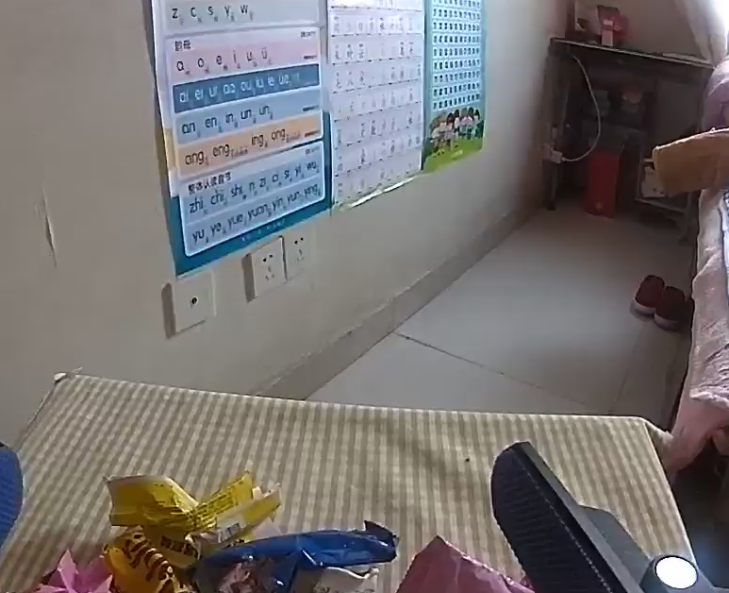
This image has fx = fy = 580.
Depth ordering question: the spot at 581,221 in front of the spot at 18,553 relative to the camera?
no
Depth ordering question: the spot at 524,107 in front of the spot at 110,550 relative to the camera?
no
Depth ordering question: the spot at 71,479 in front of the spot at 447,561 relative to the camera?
no
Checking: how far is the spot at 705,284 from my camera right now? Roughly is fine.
roughly 83 cm
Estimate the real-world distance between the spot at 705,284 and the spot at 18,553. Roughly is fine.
roughly 96 cm
